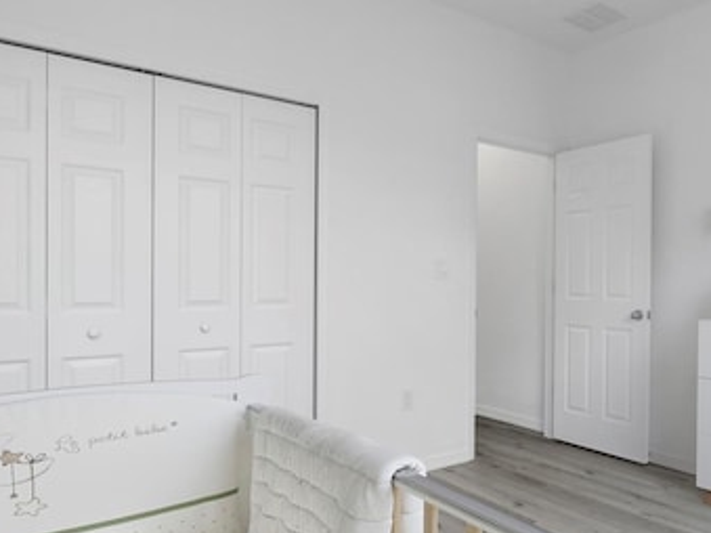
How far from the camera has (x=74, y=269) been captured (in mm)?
2651

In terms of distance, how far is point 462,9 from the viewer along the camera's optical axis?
3.61 metres

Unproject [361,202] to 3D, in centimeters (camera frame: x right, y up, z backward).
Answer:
(6, 34, -329)

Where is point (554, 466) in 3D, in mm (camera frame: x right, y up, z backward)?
(1192, -1200, -3335)

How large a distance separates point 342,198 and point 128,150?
3.25 ft

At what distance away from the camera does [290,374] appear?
3069mm

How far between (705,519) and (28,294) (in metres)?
3.01

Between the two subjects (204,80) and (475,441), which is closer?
(204,80)

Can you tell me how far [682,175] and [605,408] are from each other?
5.00 ft

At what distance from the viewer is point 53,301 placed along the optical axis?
261cm

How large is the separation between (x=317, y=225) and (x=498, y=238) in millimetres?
2068

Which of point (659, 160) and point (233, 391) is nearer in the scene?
point (233, 391)

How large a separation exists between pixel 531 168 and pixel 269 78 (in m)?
2.21

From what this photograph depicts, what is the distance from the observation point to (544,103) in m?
3.97

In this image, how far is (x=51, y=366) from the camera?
2607mm

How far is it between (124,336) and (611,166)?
283cm

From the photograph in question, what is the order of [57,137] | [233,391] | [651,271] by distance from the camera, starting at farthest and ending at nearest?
[651,271], [57,137], [233,391]

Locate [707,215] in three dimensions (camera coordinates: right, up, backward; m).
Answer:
(2.01, 0.30, -3.08)

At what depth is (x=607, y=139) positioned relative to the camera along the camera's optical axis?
3.71 m

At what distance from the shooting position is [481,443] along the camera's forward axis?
3.93 m

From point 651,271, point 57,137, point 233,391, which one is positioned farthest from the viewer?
point 651,271

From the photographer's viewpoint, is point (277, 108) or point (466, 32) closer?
point (277, 108)

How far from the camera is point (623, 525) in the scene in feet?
8.04
